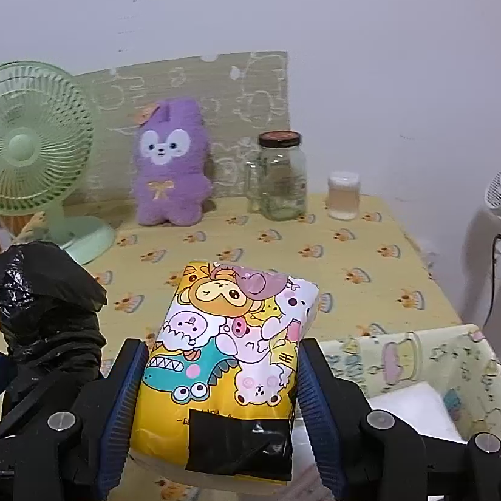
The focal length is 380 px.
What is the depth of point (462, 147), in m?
0.646
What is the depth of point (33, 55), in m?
0.598
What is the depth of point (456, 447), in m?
0.066
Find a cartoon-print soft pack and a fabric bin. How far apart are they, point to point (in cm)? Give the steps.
Cartoon-print soft pack: at (229, 353), depth ≈ 11.1 cm
Fabric bin: at (497, 383), depth ≈ 18.6 cm
Offset in the image plane ≈ 18.8 cm
Depth offset = 18.6 − 11.1 = 7.5 cm
Distance = √(offset in the image plane² + depth offset²) = √(18.8² + 7.5²) = 20.2 cm
